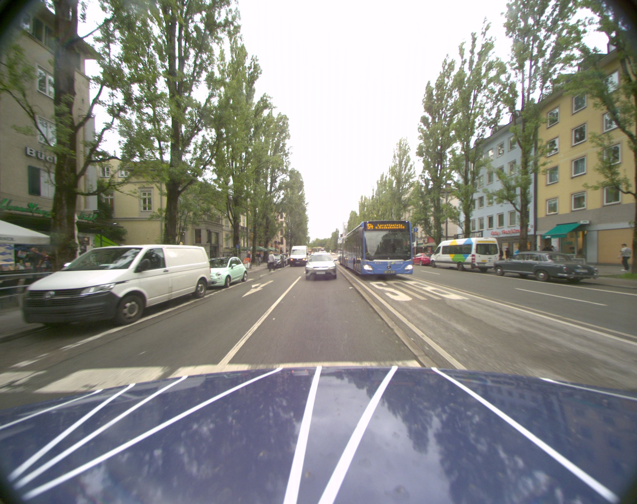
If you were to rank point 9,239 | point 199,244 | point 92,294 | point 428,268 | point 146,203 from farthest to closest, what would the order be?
point 199,244, point 146,203, point 428,268, point 9,239, point 92,294

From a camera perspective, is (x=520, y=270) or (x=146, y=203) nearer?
(x=520, y=270)

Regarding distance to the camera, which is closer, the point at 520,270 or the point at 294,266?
the point at 520,270

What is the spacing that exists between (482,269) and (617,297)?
8.12 m

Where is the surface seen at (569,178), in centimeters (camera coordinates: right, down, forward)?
(2252, -684, 2014)

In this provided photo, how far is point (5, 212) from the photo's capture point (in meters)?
10.8

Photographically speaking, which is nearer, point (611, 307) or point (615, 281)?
point (611, 307)

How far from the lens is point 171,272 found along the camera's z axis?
674 cm

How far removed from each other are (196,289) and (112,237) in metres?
23.4

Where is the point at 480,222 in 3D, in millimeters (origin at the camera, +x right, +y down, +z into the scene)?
(22824, -4503, 31799)

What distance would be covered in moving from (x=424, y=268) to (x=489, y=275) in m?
7.19

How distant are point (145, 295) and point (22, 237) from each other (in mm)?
6876

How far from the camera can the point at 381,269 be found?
10.9 meters

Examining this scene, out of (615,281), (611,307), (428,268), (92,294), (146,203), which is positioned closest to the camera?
(92,294)

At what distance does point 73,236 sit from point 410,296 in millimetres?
13200

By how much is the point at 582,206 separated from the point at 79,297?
32.5 m

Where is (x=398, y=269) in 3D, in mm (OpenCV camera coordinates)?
(3852, 706, 10921)

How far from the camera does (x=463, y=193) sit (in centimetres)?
2401

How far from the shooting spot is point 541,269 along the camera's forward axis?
1117 centimetres

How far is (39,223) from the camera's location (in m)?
12.9

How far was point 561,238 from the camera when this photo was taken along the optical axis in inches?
758

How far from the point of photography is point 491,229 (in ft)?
96.9

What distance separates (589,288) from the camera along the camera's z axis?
10.1 metres
